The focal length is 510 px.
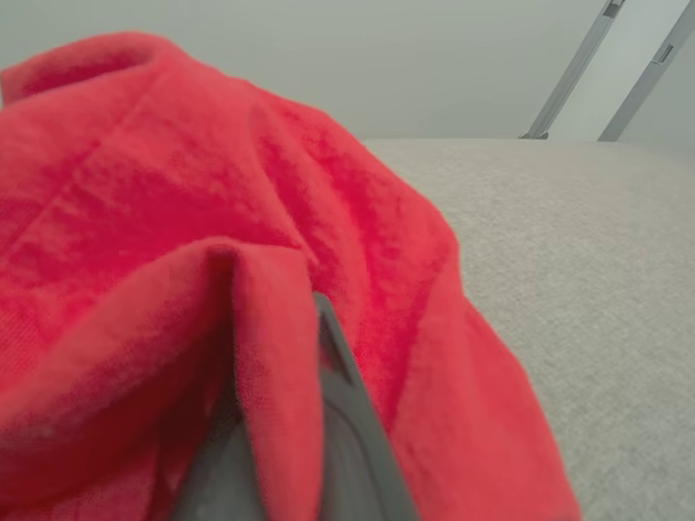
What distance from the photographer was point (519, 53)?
36.17 inches

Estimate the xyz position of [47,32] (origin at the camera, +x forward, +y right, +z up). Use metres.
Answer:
(0.443, -0.279, 0.213)

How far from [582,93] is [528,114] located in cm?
12.3

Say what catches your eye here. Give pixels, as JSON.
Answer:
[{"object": "plain red garment", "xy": [53, 275]}]

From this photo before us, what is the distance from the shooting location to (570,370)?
0.629 ft

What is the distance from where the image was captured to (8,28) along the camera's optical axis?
42.0 cm

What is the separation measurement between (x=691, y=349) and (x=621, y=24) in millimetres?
965

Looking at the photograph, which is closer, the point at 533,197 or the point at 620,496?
the point at 620,496

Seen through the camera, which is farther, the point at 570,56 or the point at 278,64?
the point at 570,56

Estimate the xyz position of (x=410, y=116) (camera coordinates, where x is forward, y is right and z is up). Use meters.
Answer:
(0.844, 0.099, 0.236)

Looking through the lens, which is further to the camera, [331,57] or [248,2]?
[331,57]

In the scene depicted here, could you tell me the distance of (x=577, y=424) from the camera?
0.556 feet

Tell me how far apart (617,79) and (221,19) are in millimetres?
821

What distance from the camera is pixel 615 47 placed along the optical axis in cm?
101.6

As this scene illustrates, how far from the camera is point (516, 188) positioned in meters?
0.34

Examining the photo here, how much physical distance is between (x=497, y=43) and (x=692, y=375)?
761mm

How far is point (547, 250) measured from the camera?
0.891 ft

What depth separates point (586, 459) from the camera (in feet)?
0.52
